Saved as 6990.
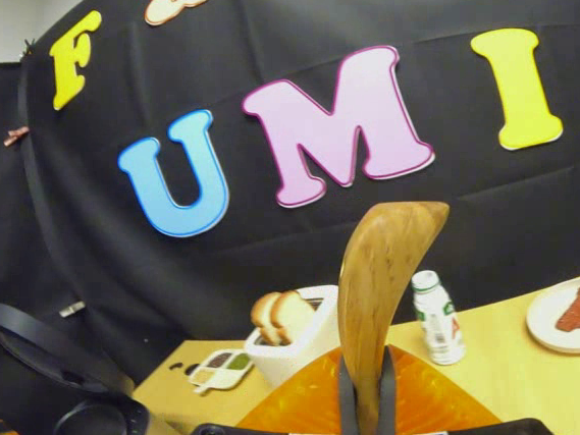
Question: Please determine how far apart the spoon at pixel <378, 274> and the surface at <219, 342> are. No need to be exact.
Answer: 87 cm

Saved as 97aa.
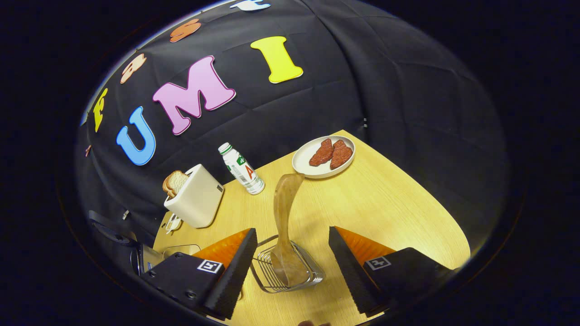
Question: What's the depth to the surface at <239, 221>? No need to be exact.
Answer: 37 cm

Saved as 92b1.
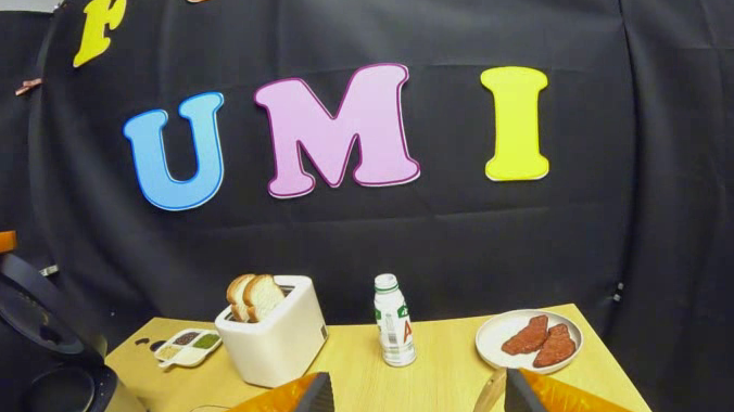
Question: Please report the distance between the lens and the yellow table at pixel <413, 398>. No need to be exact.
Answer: 48 cm

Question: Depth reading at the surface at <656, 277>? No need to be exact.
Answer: 67 cm

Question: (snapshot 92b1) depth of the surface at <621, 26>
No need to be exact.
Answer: 65 cm

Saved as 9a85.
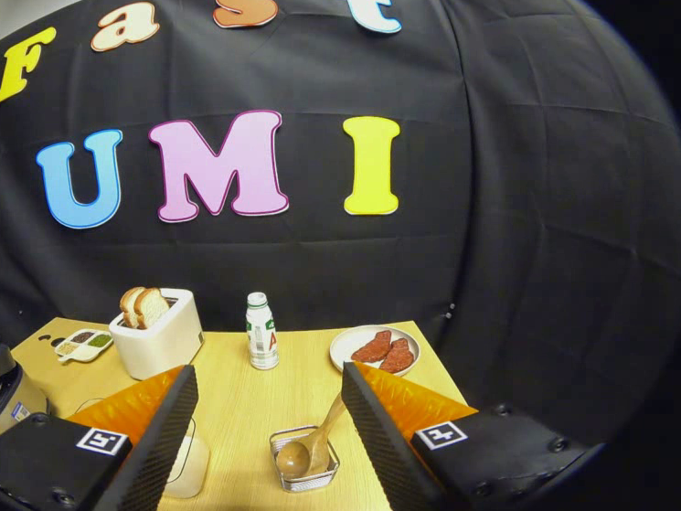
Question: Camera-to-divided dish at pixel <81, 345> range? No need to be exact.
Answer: 51 cm

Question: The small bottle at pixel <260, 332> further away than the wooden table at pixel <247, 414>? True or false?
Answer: true

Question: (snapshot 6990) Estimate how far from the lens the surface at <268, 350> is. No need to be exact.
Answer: 46 cm

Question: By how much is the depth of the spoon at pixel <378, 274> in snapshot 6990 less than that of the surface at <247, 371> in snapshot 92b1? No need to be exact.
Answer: 44 cm

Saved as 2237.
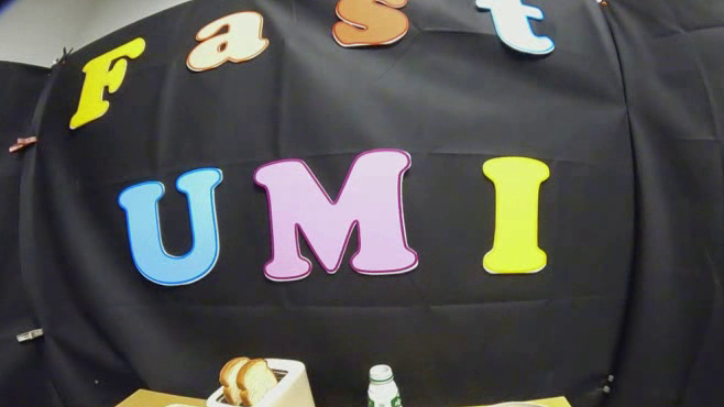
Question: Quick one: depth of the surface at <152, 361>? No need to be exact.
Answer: 78 cm

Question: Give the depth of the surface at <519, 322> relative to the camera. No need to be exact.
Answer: 74 cm

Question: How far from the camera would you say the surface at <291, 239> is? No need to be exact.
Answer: 80 cm

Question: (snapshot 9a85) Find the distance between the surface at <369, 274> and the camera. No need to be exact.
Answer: 87 cm

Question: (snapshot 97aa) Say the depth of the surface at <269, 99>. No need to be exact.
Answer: 56 cm

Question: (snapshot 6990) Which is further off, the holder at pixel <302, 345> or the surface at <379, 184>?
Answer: the surface at <379, 184>

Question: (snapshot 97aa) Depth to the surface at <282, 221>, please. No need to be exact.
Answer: 15 cm

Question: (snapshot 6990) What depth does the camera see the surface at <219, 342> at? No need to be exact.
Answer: 84 cm

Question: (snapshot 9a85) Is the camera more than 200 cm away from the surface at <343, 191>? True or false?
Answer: false

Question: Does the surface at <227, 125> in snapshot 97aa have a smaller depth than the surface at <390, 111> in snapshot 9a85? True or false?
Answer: true

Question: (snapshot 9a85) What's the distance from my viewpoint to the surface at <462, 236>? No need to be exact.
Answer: 92 cm

